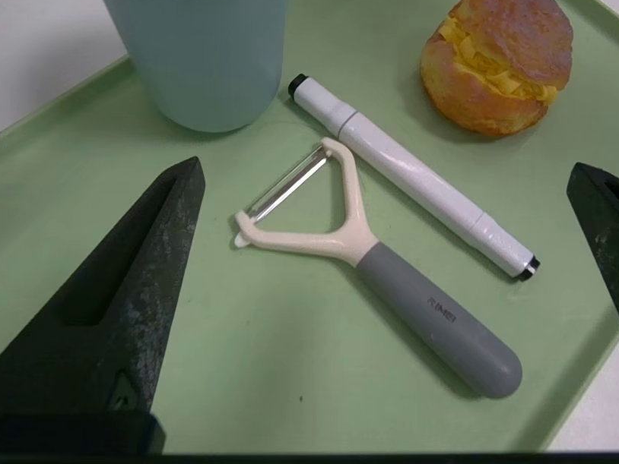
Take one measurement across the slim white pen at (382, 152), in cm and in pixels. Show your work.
Actual span ≈ 15.2 cm
Opposite edges: (293, 80), (533, 273)
Span in pixels = √((533 − 293)² + (273 − 80)²) = 308 px
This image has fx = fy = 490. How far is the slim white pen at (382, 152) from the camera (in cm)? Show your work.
Distance = focal length × actual span ÷ span in pixels = 490 × 15.2 ÷ 308 = 24.2 cm
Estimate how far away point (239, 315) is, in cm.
21.9
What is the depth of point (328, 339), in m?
0.219
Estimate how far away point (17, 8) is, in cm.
27.1
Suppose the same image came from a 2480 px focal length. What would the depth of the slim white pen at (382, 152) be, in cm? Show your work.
Distance = focal length × actual span ÷ span in pixels = 2480 × 15.2 ÷ 308 = 122.4 cm
